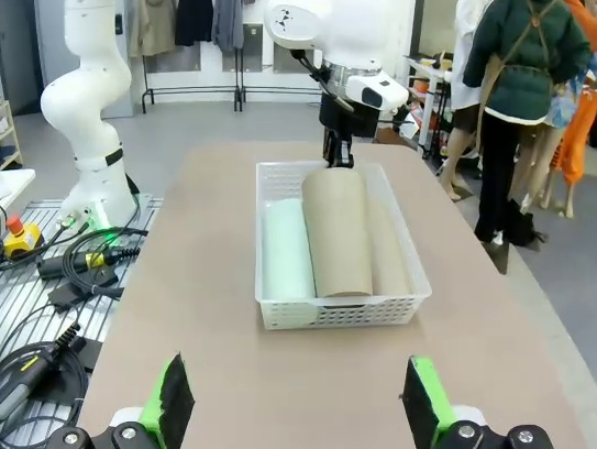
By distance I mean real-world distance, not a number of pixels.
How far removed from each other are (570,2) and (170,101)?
3644 millimetres

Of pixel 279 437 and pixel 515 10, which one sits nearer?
pixel 279 437

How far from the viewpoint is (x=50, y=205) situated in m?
0.983

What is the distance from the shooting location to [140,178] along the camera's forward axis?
2.608 metres

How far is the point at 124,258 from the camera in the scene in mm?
807

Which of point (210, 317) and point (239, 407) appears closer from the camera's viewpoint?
point (239, 407)

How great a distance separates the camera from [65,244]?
79.6 centimetres

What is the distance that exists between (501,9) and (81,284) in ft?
5.904

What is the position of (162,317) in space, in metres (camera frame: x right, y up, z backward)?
(-0.182, -0.123, -0.503)

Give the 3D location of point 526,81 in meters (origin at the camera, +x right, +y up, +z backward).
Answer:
(1.006, 0.642, -1.500)

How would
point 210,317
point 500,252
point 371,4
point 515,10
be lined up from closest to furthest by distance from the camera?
point 371,4
point 210,317
point 515,10
point 500,252

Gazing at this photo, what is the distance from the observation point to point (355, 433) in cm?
37.9

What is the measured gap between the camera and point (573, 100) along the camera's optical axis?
1.637 meters

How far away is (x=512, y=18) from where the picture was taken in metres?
1.382

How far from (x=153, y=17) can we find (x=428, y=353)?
3743mm

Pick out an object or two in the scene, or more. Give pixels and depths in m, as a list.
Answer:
- basket [342, 313]: 0.476 m

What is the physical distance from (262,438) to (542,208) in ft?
9.052

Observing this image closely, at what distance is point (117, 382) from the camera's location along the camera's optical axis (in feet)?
1.346
